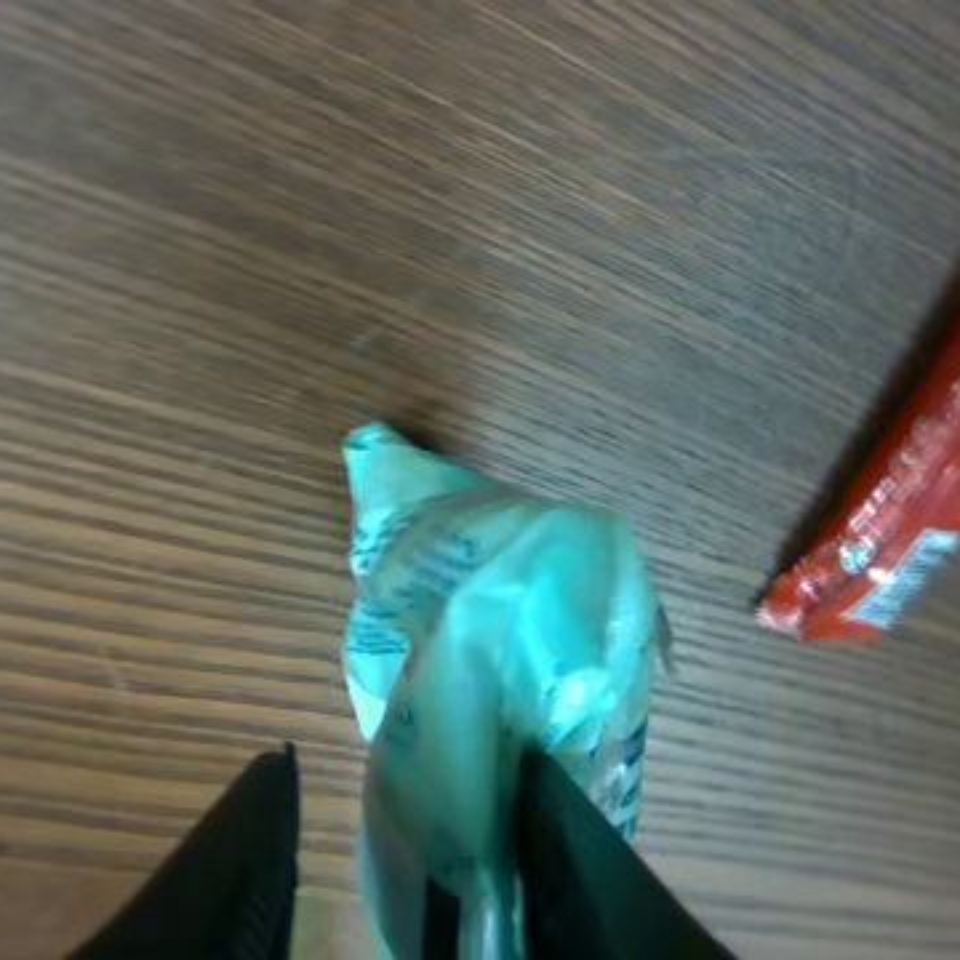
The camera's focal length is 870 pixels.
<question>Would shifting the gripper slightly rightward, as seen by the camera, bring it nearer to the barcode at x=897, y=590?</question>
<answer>yes</answer>
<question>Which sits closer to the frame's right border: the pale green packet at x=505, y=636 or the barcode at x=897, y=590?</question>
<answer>the barcode</answer>
